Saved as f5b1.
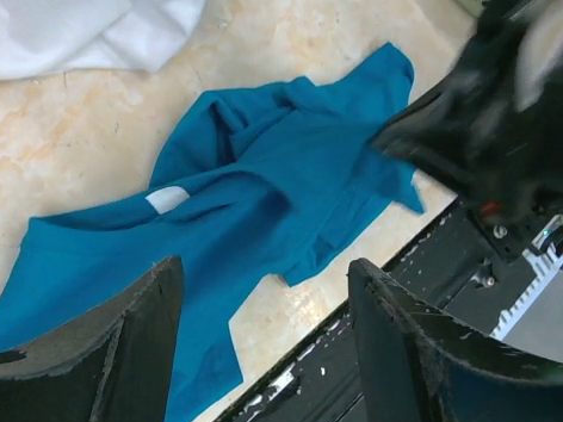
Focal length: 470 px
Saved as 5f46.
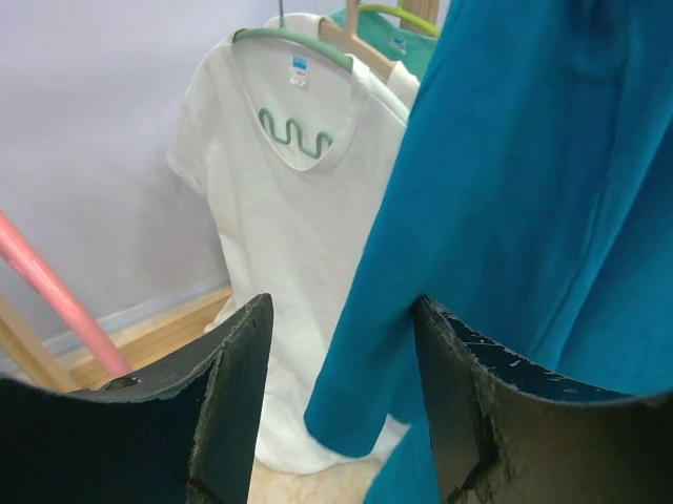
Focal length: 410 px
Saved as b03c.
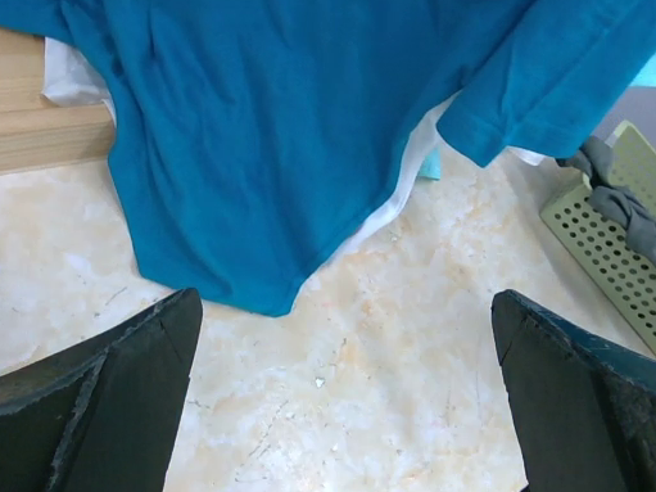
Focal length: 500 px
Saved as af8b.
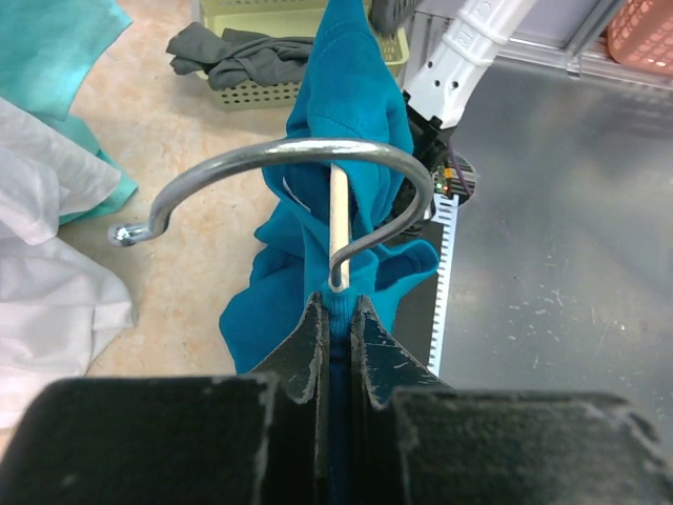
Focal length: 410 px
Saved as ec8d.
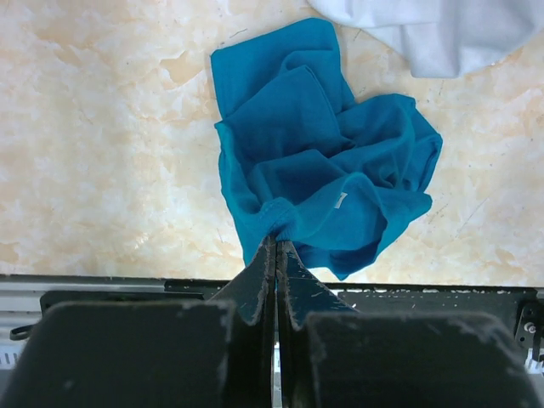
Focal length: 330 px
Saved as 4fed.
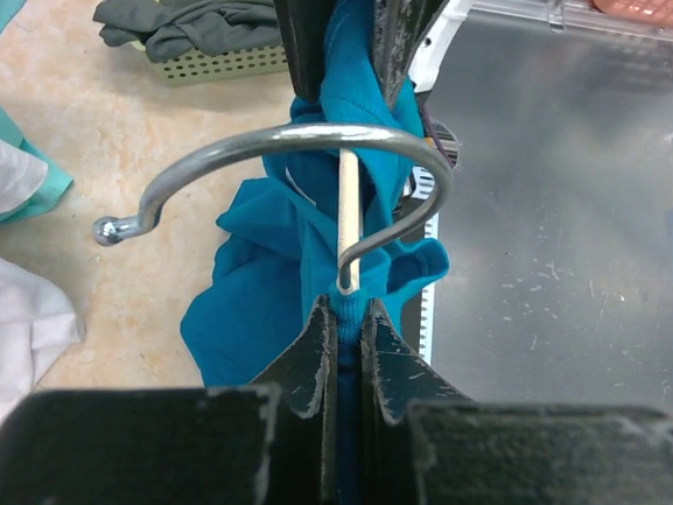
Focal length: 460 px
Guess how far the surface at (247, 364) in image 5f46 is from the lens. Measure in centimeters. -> 11.0 cm.
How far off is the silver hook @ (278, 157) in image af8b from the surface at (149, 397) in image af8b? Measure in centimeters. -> 7.5 cm.
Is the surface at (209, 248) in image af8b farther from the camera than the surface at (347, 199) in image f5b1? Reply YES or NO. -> YES.
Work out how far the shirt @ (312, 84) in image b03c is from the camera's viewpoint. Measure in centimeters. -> 37.2 cm.
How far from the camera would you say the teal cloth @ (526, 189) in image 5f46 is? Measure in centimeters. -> 14.4 cm.
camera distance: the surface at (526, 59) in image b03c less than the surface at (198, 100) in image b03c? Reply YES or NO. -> YES.
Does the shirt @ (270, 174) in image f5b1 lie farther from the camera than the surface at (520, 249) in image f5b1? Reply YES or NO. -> NO.
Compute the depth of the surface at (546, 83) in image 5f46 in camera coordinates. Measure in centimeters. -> 13.0 cm.
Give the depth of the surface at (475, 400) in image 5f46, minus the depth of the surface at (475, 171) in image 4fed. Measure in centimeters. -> -52.6 cm.
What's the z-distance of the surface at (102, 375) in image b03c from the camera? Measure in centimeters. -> 9.2 cm.
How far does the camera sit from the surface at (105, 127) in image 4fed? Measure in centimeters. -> 59.1 cm.
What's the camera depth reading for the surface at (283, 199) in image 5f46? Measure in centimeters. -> 49.8 cm.
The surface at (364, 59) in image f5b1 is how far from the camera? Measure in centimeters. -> 47.4 cm.
